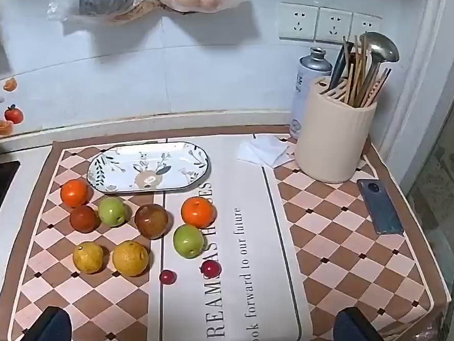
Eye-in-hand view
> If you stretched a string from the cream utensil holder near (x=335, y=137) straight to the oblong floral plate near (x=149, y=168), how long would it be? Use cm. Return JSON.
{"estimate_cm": 41.9}
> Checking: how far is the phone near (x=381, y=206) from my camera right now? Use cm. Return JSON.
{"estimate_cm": 63.0}
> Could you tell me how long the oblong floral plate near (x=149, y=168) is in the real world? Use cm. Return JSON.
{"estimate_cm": 29.0}
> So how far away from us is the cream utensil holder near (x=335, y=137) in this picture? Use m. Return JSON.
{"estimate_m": 0.593}
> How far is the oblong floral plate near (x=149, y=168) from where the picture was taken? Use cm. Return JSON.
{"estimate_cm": 72.5}
